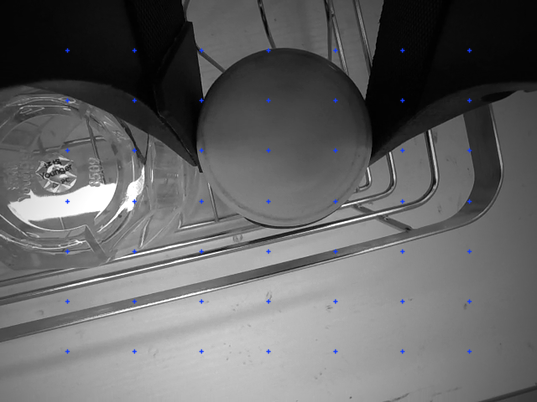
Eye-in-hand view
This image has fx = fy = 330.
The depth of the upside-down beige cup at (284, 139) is 4 inches.
